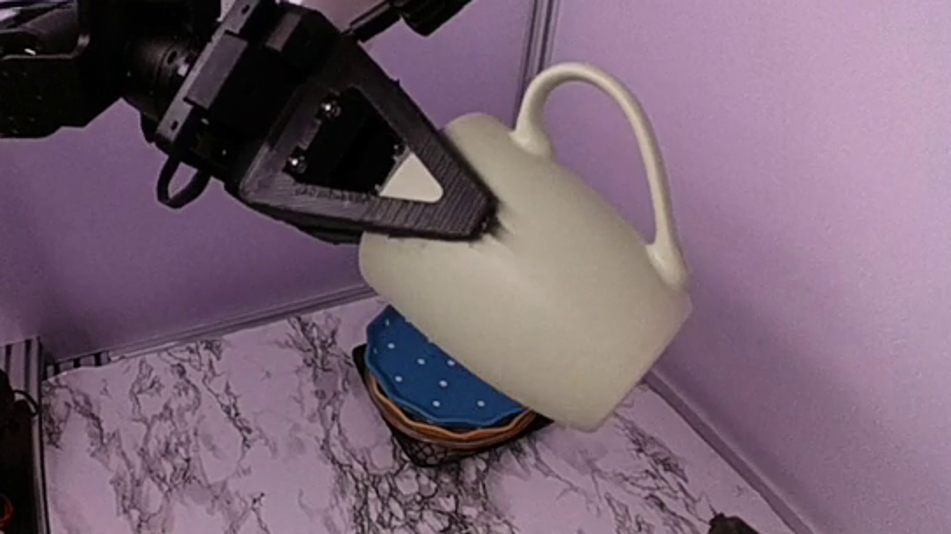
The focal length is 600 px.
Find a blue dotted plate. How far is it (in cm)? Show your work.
Position in the image: (419, 377)
Opposite edges: (367, 335), (488, 426)
Size in the image = √((488 − 367)² + (426 − 335)²) = 151 px
True size ≈ 16.4 cm
Depth = focal length × true size / size in the image = 600 × 16.4 / 151 = 65.2 cm
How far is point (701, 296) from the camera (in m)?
0.668
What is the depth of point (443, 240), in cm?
18.4
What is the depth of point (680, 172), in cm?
66.2
